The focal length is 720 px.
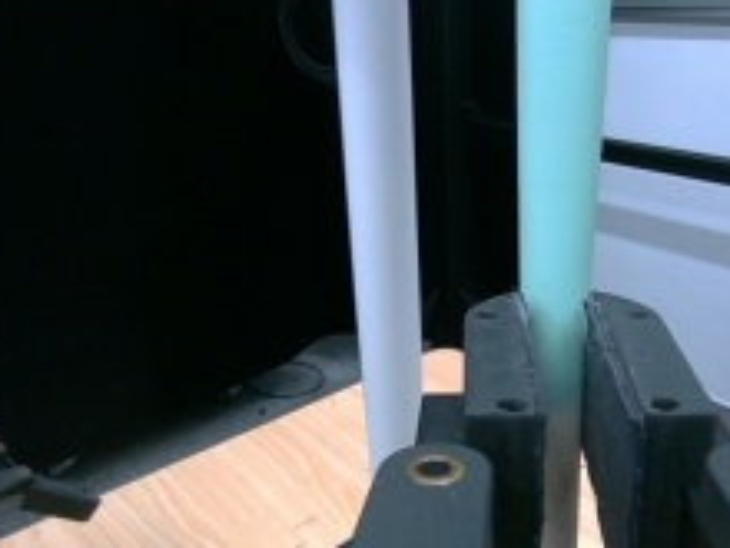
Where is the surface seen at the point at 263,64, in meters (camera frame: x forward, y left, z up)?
(1.573, 0.200, 0.431)

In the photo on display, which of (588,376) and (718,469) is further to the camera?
(588,376)

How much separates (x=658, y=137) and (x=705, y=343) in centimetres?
48.1

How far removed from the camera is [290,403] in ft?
5.949

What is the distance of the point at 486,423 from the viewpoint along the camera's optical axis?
7.4 centimetres

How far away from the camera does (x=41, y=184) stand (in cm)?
139.0

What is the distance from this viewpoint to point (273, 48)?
1.575 metres

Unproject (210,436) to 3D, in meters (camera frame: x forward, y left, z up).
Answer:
(1.729, 0.345, -0.376)

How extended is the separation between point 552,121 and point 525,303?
2.6cm

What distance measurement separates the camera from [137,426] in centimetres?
164.8

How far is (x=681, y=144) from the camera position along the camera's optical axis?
1.459m

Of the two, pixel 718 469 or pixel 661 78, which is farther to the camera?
pixel 661 78

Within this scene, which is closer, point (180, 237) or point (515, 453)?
point (515, 453)

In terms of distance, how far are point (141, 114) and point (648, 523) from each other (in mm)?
1486

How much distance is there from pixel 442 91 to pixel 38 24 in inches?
28.89

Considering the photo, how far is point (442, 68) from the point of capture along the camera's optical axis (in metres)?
1.524

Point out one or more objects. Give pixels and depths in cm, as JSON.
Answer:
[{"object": "spatula", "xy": [559, 124], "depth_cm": 8.8}]

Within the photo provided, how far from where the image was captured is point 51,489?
472 millimetres
